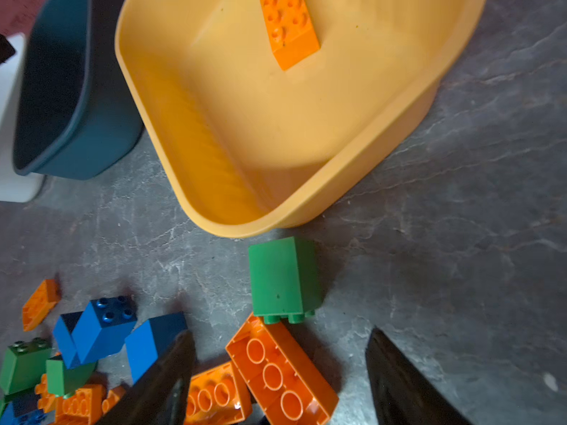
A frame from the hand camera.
Seen from the wrist camera, should the robot steer its gripper right or left to approach the orange brick near (43, 300)?
left
If the only one of the orange lego near (296, 398) and the orange brick near (43, 300) left unmoved is the one nearest the lens, is the orange brick near (43, 300) left unmoved?
no
Which side of the blue lego near (153, 335), left or right as the camera sees it, would you poke so that it slides farther from the orange lego near (296, 398)?
right
If this were one lens of a stereo pair, which would show the larger disparity between left and right images: the blue lego near (153, 335) or the orange brick near (43, 300)?
the blue lego
A mislabeled point sits on the blue brick near (108, 319) although it was supposed to mark the orange lego near (296, 398). Is the mistake an offset to the right or left?
left
From the middle of the image, which direction, right or left, should a sideways sweep go so that it meets the blue brick near (108, 319) on its way to the border?
left
